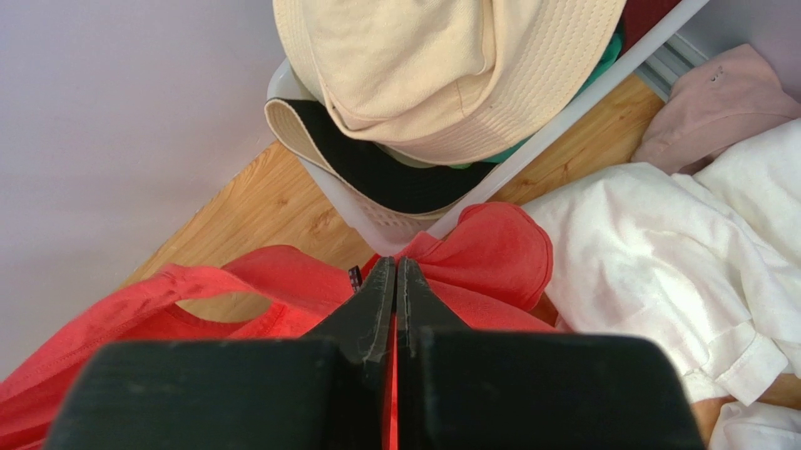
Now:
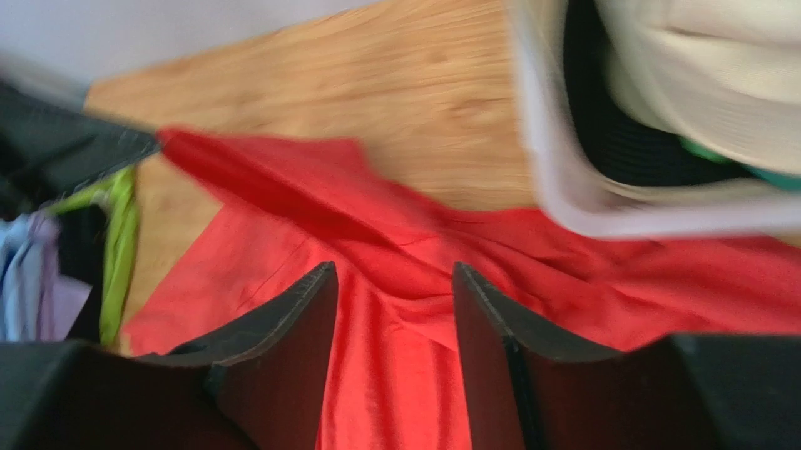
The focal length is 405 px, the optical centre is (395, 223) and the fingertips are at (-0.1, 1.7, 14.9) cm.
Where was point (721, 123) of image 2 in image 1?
[437, 151]
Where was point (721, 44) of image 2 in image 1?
[384, 124]
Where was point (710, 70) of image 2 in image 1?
[392, 137]
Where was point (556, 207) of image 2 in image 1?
[386, 250]
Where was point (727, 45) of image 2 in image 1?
[387, 124]
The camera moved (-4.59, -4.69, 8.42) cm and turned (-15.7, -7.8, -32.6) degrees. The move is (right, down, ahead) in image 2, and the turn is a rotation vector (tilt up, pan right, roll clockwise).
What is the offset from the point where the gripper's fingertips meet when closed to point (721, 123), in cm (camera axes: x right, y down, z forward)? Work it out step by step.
Match in image 1: (437, 151)
Lens distortion: small
With the camera's turn undone = (437, 151) rotated by (15.7, 7.8, 32.6) degrees = (566, 86)
Parallax in x = 566 - 721 = -155 px
Pixels from centre = 566 - 395 = 171 px
Depth = (focal length * move right - pixels from centre * move ahead) / parallax = (405 * (-4.59) - 171 * 8.42) / (-155) = (-1858.95 - 1439.82) / (-155) = -3298.77 / (-155) = 21.3 cm
Right of the camera: about 17.4 cm
Down from the camera: about -5.4 cm
From the fingertips = (right, down, depth) - fingertips = (17.4, -5.4, 21.3) - (-0.1, 1.7, 14.9) = (17.5, -7.1, 6.4) cm
Between the fingers? no
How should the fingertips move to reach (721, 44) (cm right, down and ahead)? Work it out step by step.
Match in image 1: (384, 124)
Lens distortion: small
With the camera's turn undone = (384, 124) rotated by (15.7, 7.8, 32.6) degrees = (534, 26)
Parallax in x = 534 - 721 = -187 px
Pixels from centre = 534 - 395 = 139 px
Depth = (focal length * move right - pixels from centre * move ahead) / parallax = (405 * (-4.59) - 139 * 8.42) / (-187) = (-1858.95 - 1170.38) / (-187) = -3029.33 / (-187) = 16.2 cm
Right of the camera: about 13.2 cm
Down from the camera: about -7.3 cm
From the fingertips = (right, down, depth) - fingertips = (13.2, -7.3, 16.2) - (-0.1, 1.7, 14.9) = (13.3, -9.0, 1.3) cm
Between the fingers? no
